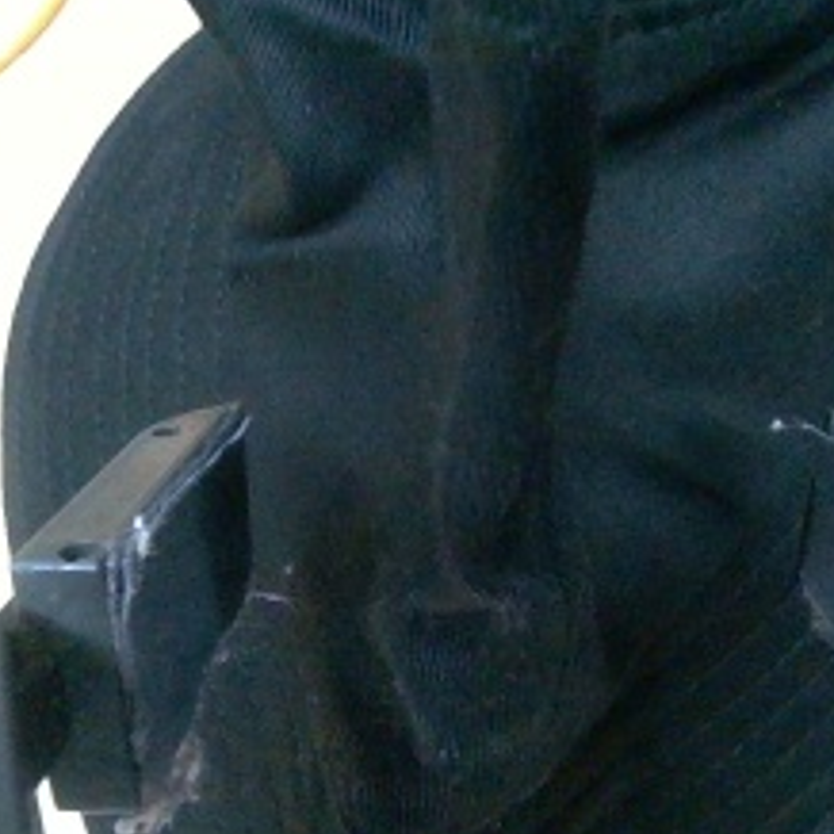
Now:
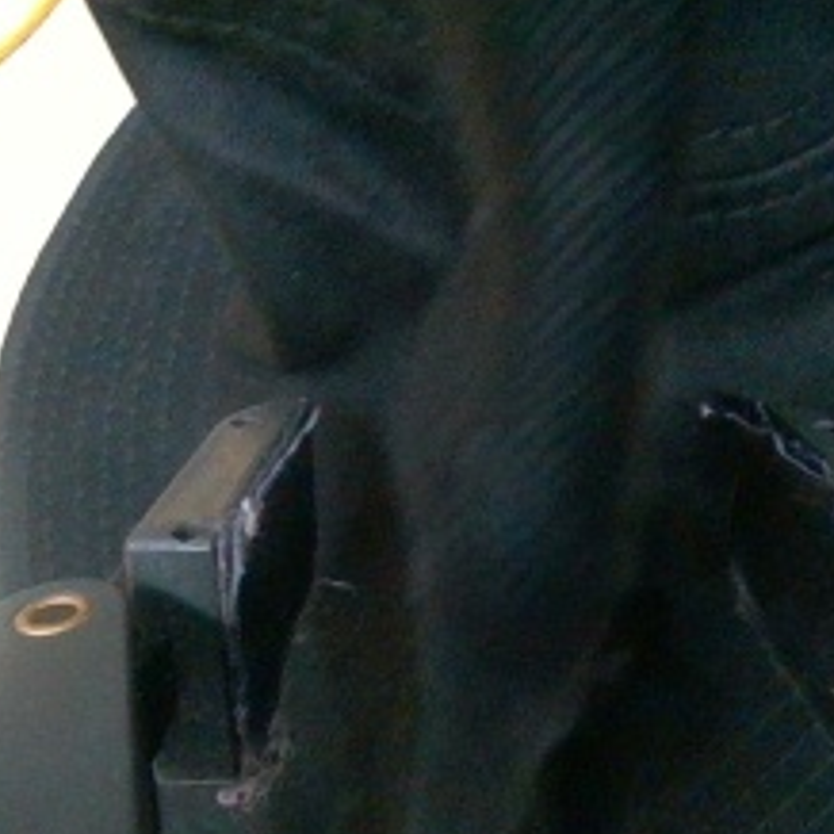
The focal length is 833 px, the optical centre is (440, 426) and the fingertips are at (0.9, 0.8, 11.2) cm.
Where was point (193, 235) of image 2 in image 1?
[198, 180]
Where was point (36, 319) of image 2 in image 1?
[48, 279]
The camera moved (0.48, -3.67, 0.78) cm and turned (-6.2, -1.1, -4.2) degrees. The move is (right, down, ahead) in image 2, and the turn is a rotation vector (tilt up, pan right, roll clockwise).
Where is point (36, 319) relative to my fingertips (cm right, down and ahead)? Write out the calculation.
In image 1: (48, 279)
Lens distortion: small
Corrected for the turn = (48, 279) rotated by (6.2, 1.1, 4.2) degrees = (72, 157)
Parallax in y = 157 - 319 = -162 px
Pixels from centre = 157 - 426 = -269 px
Depth = (focal length * move down - pixels from centre * move ahead) / parallax = (833 * (-3.67) - (-269) * 0.78) / (-162) = (-3057.11 - (-209.82)) / (-162) = -2847.29 / (-162) = 17.6 cm
Right of the camera = (x - centre x) * depth / focal length = (36 - 440) * 17.6 / 833 = -8.5 cm
Down from the camera = (y - centre y) * depth / focal length = (319 - 426) * 17.6 / 833 = -2.3 cm
From the fingertips = (right, down, depth) - fingertips = (-8.5, -2.3, 17.6) - (0.9, 0.8, 11.2) = (-9.4, -3.1, 6.4) cm
If I closed now, would that point be between the fingertips? no
